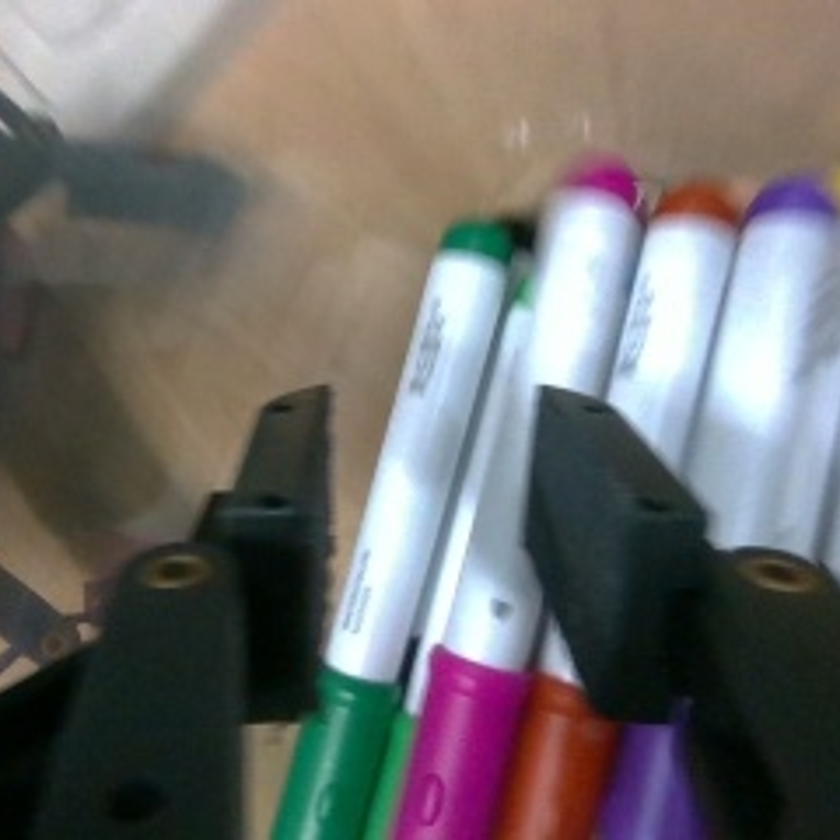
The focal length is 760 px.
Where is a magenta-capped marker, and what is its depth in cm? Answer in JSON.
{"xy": [477, 694], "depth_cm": 12.8}
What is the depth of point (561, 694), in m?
0.120
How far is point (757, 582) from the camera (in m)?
0.070
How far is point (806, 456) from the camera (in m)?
0.133
